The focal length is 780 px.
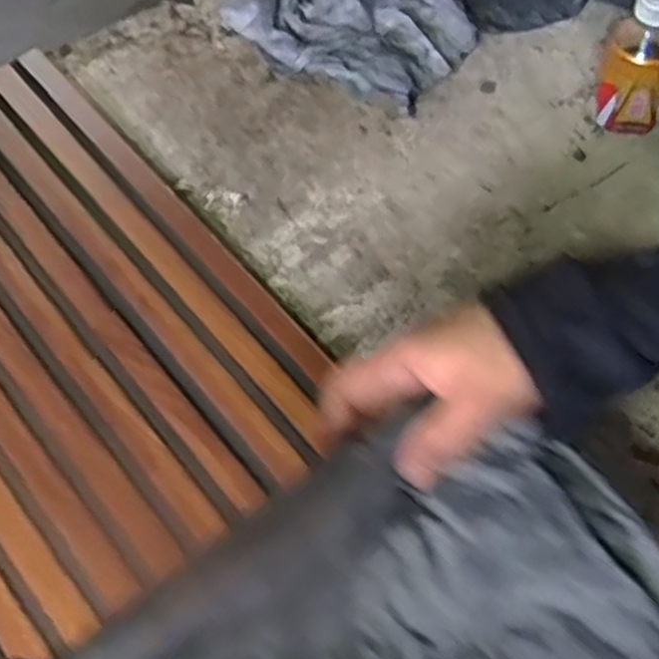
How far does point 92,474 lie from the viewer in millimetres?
580

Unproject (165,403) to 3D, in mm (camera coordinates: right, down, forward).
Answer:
(-115, 52, 594)

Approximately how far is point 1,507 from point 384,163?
394 millimetres

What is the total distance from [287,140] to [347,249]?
131 millimetres

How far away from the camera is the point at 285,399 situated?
58.2cm

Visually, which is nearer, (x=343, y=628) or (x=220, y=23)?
(x=343, y=628)

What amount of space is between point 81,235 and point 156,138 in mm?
120

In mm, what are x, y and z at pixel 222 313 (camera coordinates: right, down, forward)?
(-79, -13, 620)

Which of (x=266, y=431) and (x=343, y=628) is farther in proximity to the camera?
(x=266, y=431)

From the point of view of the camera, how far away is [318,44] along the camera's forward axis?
728 mm

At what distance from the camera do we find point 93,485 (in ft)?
1.90

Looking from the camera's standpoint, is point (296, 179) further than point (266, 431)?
Yes

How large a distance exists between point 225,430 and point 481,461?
255 mm

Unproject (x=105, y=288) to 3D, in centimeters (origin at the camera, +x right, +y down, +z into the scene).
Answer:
(-17.1, -3.3, 64.1)

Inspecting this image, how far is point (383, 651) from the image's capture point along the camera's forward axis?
366 mm

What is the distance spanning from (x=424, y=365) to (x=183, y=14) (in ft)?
1.86

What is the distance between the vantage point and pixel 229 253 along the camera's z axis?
64.9 centimetres

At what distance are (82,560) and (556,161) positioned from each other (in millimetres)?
481

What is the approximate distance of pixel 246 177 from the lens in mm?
689

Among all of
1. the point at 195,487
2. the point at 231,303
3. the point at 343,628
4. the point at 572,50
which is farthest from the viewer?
the point at 572,50

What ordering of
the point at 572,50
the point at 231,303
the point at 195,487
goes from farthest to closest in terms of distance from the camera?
the point at 572,50, the point at 231,303, the point at 195,487

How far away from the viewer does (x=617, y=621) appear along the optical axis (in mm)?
369

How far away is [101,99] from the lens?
2.441 ft
